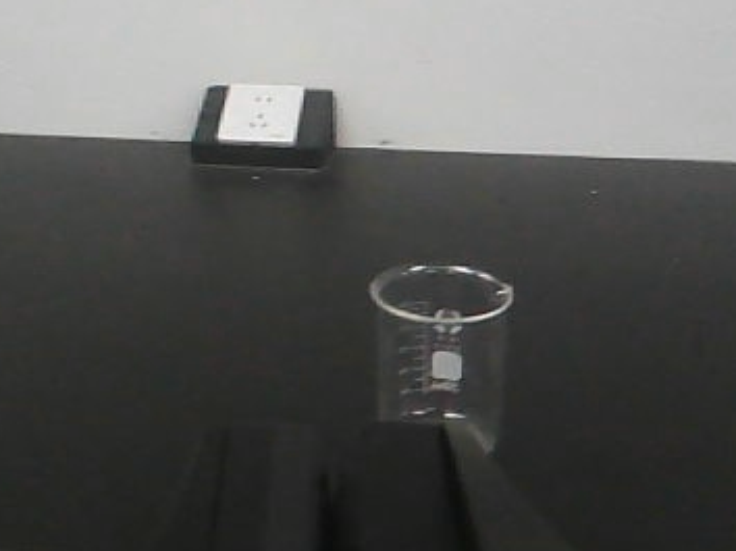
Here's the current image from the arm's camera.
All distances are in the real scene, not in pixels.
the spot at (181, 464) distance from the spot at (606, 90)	732 millimetres.
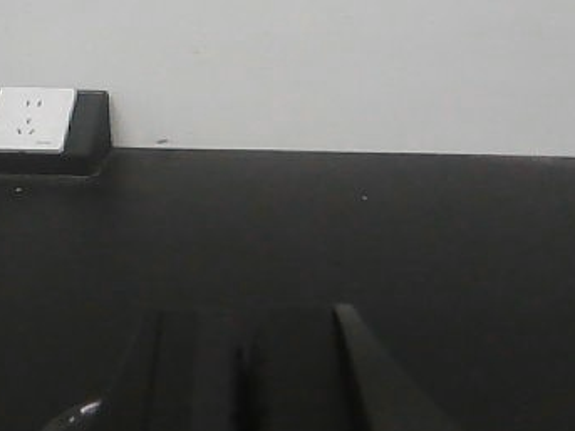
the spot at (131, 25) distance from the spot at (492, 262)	451 millimetres.
